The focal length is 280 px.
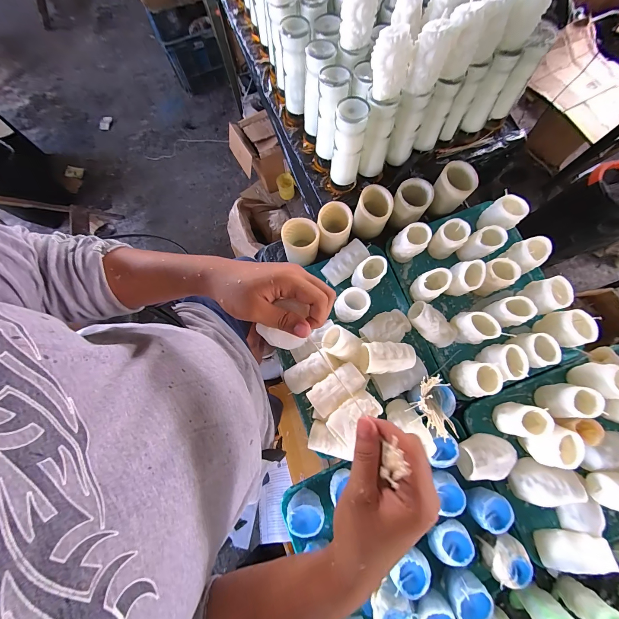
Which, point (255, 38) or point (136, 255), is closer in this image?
point (136, 255)

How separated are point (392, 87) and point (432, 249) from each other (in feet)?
1.134

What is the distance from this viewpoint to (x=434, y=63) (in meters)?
0.510

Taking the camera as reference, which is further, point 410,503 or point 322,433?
point 322,433

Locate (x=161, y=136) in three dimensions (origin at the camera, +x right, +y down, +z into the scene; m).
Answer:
(-0.823, -0.965, 1.564)

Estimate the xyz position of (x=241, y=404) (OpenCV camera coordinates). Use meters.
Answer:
(-0.095, 0.134, 0.394)

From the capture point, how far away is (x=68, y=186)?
149.4cm

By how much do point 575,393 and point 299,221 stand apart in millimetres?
677

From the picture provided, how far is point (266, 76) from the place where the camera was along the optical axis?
82.9cm

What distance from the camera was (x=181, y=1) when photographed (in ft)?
4.572

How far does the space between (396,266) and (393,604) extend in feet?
2.234

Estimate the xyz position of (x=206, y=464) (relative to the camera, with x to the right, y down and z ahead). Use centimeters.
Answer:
(-10.7, 16.2, 29.3)

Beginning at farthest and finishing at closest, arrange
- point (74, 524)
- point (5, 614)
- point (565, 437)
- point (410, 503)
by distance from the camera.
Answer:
point (565, 437)
point (410, 503)
point (74, 524)
point (5, 614)

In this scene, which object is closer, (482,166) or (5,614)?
(5,614)

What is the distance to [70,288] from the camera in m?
0.310

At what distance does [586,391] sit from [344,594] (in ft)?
2.045

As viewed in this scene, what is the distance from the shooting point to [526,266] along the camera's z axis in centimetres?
65.2

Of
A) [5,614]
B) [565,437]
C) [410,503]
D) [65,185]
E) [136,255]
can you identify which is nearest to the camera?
[5,614]

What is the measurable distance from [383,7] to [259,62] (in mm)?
378

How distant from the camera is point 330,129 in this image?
647 millimetres

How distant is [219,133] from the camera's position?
1560 mm

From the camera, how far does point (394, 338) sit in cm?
64.9

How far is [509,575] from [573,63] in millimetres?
2262
